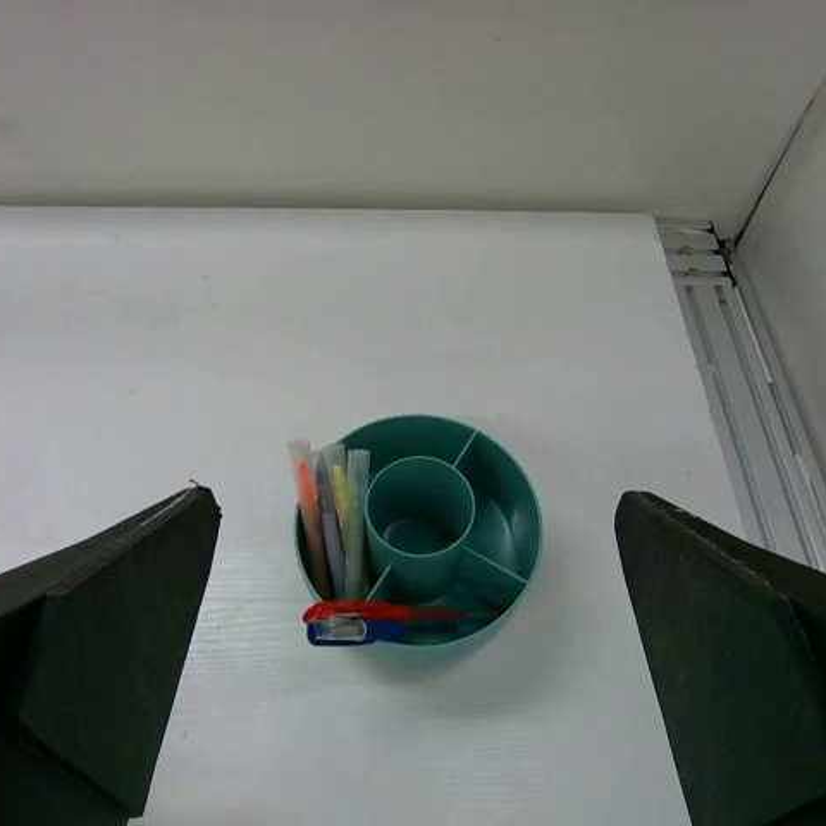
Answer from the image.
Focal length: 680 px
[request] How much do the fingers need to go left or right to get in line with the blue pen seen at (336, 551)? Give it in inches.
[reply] Left 1.9 in.
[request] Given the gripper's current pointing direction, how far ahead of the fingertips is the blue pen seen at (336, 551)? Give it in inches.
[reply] 5.0 in.
